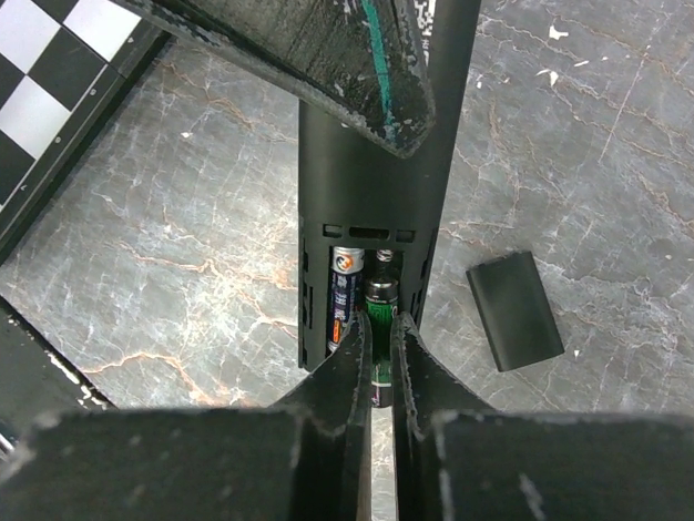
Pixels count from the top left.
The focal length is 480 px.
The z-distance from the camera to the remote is 4.9 in.
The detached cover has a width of 1.5 in.
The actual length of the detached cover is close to 2.5 in.
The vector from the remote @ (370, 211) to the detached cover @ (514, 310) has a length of 6.8 in.
